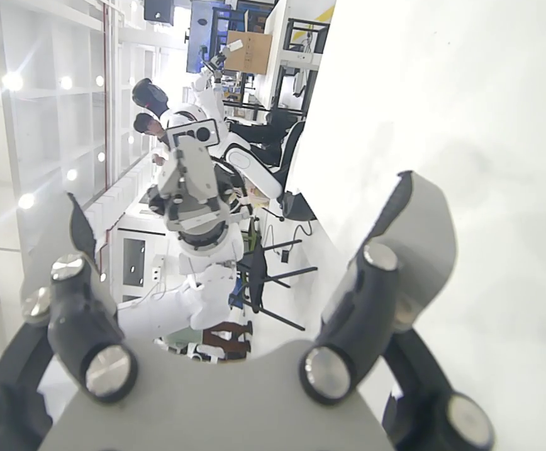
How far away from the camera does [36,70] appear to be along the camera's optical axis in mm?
3111

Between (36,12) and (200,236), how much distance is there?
486.3cm

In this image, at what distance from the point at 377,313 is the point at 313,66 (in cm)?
172.6

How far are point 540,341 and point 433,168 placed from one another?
14.1 cm

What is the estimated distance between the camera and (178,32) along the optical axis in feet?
14.611

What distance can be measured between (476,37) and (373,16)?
0.217 metres

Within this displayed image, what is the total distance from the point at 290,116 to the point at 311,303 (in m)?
1.504

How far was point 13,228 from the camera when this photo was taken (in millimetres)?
3087

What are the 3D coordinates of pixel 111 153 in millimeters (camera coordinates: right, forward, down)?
(-3096, 4913, -1399)

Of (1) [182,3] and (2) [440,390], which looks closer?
(2) [440,390]

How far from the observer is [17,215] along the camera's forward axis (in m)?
3.038

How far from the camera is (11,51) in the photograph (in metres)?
2.728

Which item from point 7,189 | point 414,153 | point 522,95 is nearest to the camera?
point 522,95

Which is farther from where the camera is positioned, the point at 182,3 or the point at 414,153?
the point at 182,3

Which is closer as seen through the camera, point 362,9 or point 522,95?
point 522,95

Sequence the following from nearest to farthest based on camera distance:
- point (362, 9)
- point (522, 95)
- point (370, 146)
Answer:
1. point (522, 95)
2. point (370, 146)
3. point (362, 9)

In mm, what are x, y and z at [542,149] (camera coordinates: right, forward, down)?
(160, 193, -49)

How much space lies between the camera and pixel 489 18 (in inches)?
8.82

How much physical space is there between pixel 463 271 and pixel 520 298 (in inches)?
1.54

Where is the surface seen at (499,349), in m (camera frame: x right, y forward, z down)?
(0.138, 0.218, 0.073)

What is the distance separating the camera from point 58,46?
3341 mm

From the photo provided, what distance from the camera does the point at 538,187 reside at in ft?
0.642

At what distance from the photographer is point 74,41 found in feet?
11.725
